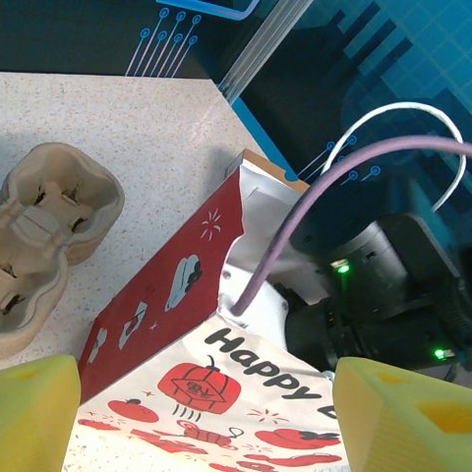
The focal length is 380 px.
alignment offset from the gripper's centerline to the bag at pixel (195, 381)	Left: 0.6 cm; down: 9.6 cm.
